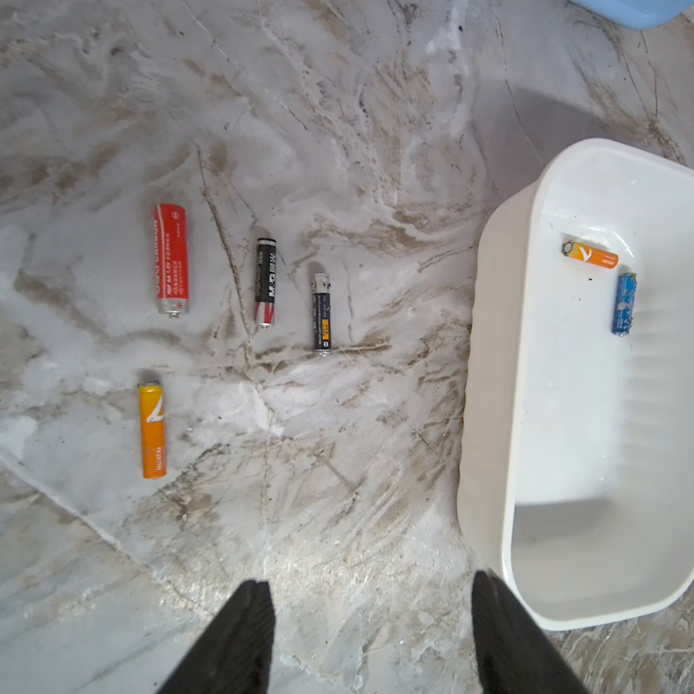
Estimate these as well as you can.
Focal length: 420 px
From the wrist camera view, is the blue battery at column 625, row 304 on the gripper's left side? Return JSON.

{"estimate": false}

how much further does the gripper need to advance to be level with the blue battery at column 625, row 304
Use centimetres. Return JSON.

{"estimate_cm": 22.1}

